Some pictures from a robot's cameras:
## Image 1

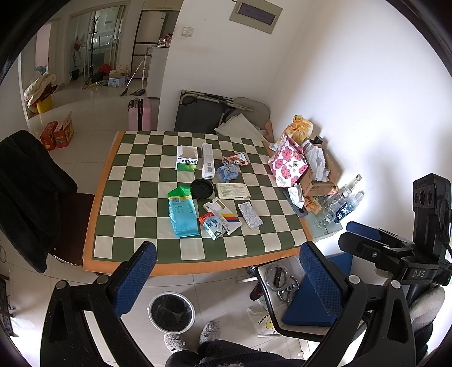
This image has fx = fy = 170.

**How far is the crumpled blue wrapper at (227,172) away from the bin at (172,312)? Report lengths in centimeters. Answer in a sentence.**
They're about 93.2 cm apart.

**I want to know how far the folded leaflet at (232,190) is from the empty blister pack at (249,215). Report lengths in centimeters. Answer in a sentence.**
The distance is about 13.0 cm.

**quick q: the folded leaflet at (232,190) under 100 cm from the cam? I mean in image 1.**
Yes

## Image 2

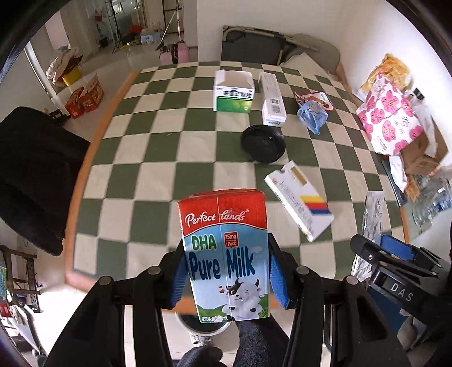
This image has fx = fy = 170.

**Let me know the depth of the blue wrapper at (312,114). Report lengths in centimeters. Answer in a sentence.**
It's roughly 37.7 cm from the lens.

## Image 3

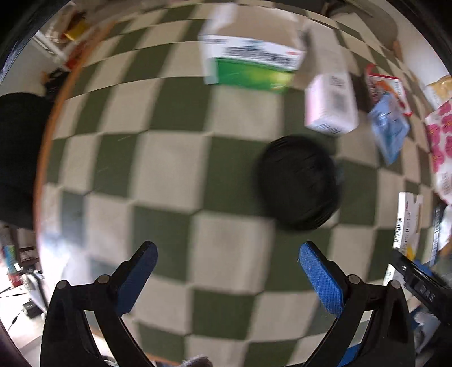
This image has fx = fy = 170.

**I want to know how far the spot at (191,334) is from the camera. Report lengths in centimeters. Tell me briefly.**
Maybe 14.6 cm.

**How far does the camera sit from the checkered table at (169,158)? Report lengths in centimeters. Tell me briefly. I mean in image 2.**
Around 33.2 cm.

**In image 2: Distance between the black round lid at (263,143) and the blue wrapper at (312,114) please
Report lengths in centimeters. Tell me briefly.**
Best guess: 17.6 cm.

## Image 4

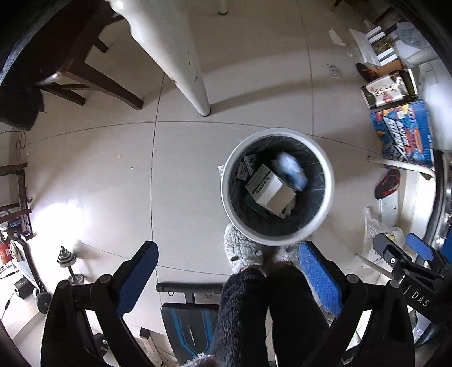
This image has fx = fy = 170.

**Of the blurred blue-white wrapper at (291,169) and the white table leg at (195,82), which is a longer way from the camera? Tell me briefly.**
Probably the blurred blue-white wrapper.

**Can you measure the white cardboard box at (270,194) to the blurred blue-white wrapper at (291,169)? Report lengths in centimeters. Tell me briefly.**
Looks like 7.9 cm.

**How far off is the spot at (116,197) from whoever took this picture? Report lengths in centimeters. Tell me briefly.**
Looks like 61.8 cm.

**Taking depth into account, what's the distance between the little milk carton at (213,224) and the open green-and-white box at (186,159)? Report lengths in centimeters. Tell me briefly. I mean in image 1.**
approx 28.6 cm

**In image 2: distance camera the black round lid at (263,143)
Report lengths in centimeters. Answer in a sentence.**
It's about 35.3 cm away.

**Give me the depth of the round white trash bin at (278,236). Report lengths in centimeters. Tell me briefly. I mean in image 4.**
Roughly 36.6 cm.

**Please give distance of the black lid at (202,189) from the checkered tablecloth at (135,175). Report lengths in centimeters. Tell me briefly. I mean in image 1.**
Approximately 28.1 cm.

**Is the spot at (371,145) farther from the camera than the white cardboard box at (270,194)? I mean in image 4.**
Yes

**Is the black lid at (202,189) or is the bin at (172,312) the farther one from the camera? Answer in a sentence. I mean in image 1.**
The bin lies farther out.

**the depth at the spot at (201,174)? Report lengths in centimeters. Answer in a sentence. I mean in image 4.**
I'd say 60.0 cm.

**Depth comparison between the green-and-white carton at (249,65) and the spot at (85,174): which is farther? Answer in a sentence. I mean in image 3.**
My answer is the spot at (85,174).

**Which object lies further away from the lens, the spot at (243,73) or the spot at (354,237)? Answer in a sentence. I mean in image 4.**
The spot at (354,237) lies farther out.

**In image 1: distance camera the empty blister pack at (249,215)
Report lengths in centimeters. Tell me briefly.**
About 67.6 cm from the camera.

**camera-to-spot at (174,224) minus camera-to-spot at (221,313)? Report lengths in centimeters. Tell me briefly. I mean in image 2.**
19.4 cm farther.

